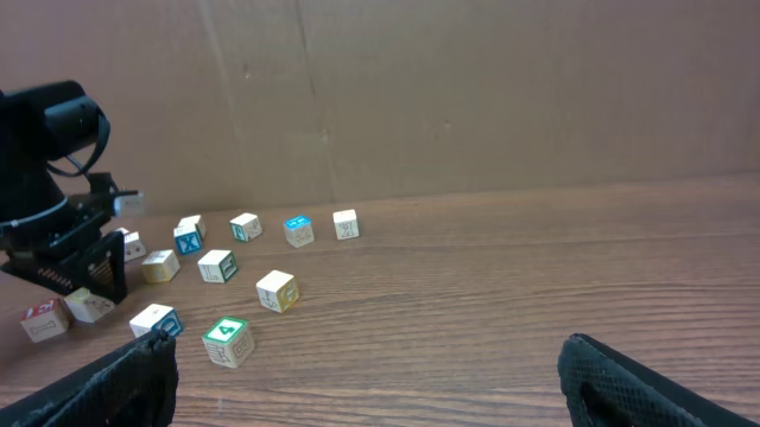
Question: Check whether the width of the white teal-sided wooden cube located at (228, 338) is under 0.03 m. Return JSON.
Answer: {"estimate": false}

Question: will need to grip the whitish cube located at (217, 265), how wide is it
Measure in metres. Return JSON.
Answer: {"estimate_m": 0.044}

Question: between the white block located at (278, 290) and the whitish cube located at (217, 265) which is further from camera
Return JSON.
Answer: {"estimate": "whitish cube"}

